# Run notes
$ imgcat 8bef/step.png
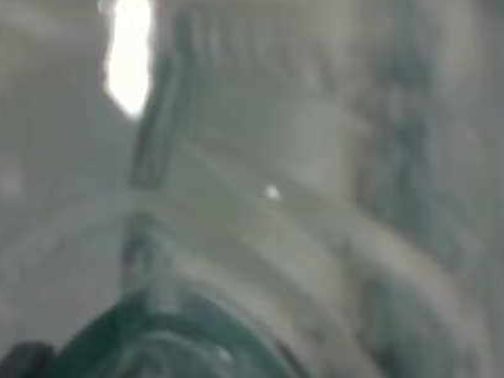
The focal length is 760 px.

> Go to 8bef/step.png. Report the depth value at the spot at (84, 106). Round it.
Around 30 centimeters
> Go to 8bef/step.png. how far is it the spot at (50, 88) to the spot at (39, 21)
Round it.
Around 3 centimeters
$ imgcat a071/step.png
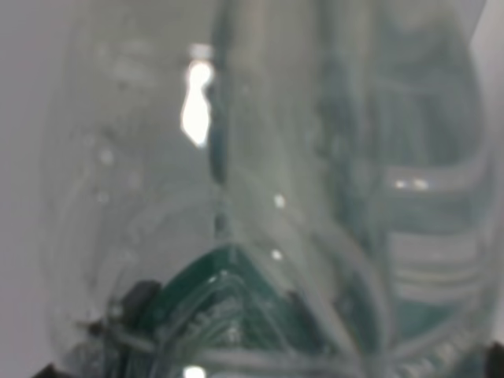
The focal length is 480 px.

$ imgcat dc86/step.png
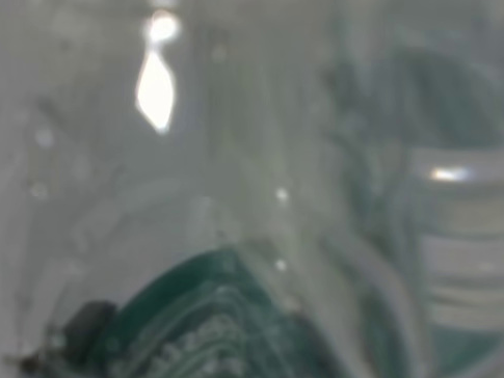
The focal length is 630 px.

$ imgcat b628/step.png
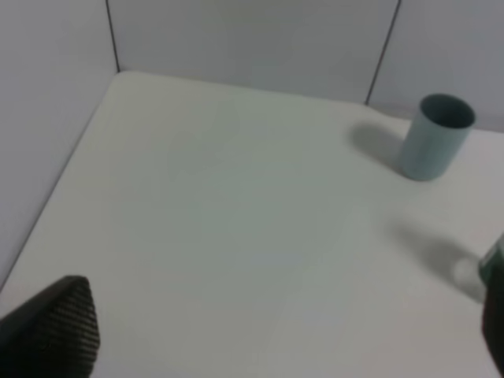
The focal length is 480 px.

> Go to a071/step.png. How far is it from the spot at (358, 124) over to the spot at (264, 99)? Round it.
Around 6 centimeters
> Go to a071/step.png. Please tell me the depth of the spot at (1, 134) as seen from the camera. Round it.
Around 28 centimeters
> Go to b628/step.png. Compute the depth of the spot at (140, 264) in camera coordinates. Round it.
Around 54 centimeters
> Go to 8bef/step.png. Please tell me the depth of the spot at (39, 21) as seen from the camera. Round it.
Around 30 centimeters
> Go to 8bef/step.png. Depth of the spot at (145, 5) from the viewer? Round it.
Around 30 centimeters
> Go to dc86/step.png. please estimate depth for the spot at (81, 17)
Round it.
Around 30 centimeters
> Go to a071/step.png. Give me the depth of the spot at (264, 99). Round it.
Around 30 centimeters
